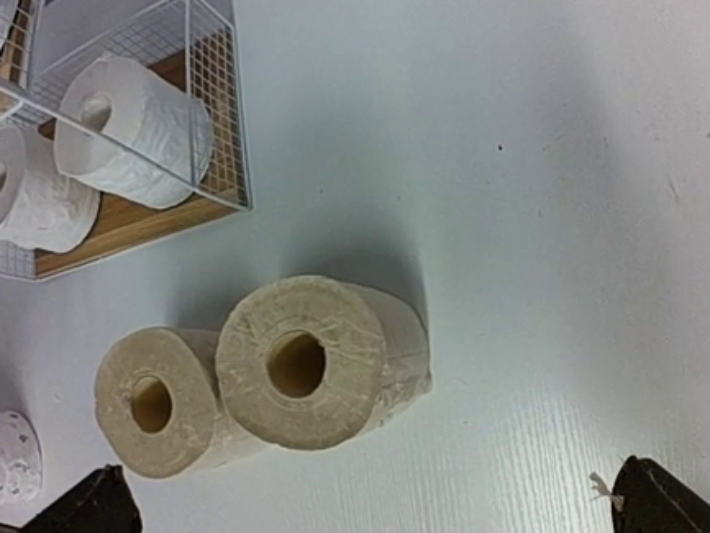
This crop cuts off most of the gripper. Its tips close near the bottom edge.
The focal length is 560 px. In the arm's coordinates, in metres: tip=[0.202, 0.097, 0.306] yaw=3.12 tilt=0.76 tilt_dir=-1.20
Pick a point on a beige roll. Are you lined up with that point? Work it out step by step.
Beige roll: at (164, 423)
Where the gripper would land, going straight down: (520, 386)
Offset right in the image: about -0.234 m
Offset up in the image: about -0.026 m
Image right, in the arm's axes = (cos(yaw), sin(yaw)) = (cos(3.12), sin(3.12)) = (-1.000, 0.022)
Image up, in the arm's axes = (-sin(yaw), cos(yaw)) = (-0.022, -1.000)
Move = offset right * image right + offset up * image up = -0.234 * (-1.000, 0.022) + (-0.026) * (-0.022, -1.000) = (0.235, 0.021) m
Goal = tip + move = (0.202, 0.097) + (0.235, 0.021) = (0.437, 0.118) m
Distance to move = sqrt(0.235^2 + 0.021^2) = 0.236 m
Lined up (within 0.02 m)? 0.236 >= 0.02, so no
